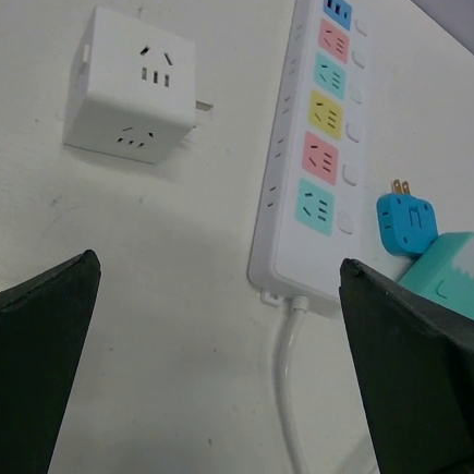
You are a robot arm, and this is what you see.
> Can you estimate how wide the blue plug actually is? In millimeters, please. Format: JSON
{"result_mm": 64}
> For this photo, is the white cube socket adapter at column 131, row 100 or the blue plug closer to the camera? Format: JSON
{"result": "white cube socket adapter"}
